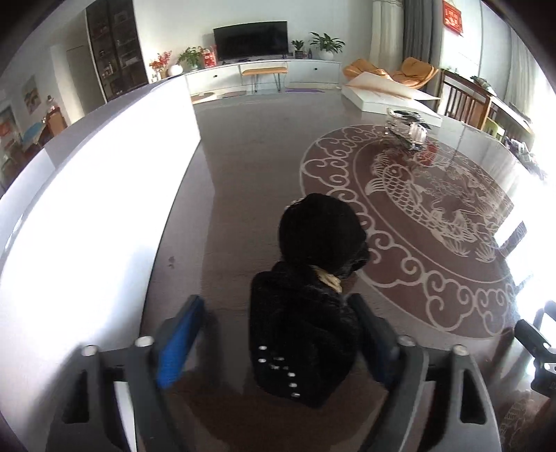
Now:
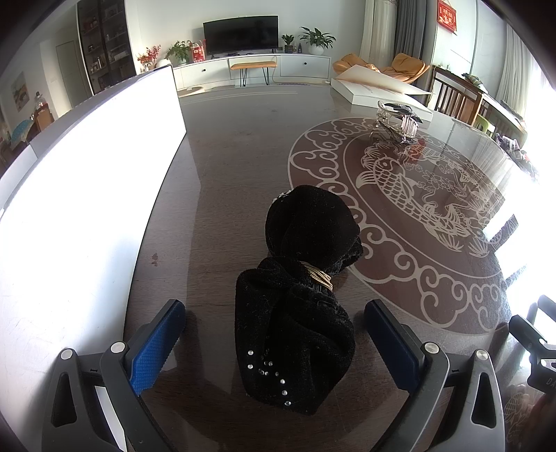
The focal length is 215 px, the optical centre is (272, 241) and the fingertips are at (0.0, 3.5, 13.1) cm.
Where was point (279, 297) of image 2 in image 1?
[290, 297]
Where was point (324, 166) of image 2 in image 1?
[335, 174]
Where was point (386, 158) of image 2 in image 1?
[395, 165]
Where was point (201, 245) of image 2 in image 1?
[216, 249]
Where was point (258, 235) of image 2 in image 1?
[271, 241]
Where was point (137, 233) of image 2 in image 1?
[155, 237]
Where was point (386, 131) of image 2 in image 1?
[396, 138]
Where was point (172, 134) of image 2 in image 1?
[186, 141]
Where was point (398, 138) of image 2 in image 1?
[406, 145]
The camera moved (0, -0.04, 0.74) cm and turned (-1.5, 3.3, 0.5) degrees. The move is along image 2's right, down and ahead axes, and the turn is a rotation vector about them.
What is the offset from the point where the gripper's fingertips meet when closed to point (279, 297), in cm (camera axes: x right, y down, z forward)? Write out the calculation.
Match in image 1: (290, 297)
Lens distortion: small
Corrected for the turn = (290, 297) rotated by (1.5, -3.3, -0.5) degrees = (278, 291)
Disparity in y = 291 - 297 = -6 px, too small to triangulate
Estimated depth ≈ 8.1 cm
Right of the camera = (x - centre x) * depth / focal length = (279 - 272) * 8.1 / 215 = 0.3 cm
Down from the camera = (y - centre y) * depth / focal length = (297 - 241) * 8.1 / 215 = 2.1 cm
From the fingertips = (right, down, depth) - fingertips = (0.3, 2.1, 8.1) - (0.0, 3.5, 13.1) = (0.3, -1.4, -5.0) cm
Between the fingers? no
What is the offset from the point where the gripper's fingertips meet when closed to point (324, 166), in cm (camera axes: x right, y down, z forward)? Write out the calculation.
Match in image 1: (335, 174)
Lens distortion: small
Corrected for the turn = (335, 174) rotated by (1.5, -3.3, -0.5) degrees = (322, 168)
Disparity in x = 322 - 324 = -2 px, too small to triangulate
Estimated depth ≈ 18.9 cm
Right of the camera ≈ 4.9 cm
Down from the camera ≈ -7.0 cm
From the fingertips = (right, down, depth) - fingertips = (4.9, -7.0, 18.9) - (0.0, 3.5, 13.1) = (4.9, -10.5, 5.8) cm
Between the fingers? no
